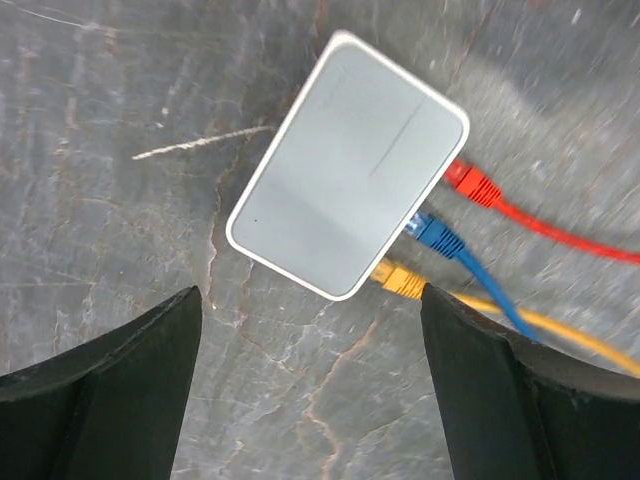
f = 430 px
How far is the surface at <380, 220> from where the picture was taken? Give it in cm. Just the number. -> 19.3
Check whether the distance from the camera to the surface at <579, 400> is below 14 cm. Yes or no? -> Yes
What's the distance between the surface at <468, 100> and the surface at <120, 424>? Give it in cm. Just the number. -> 18.4
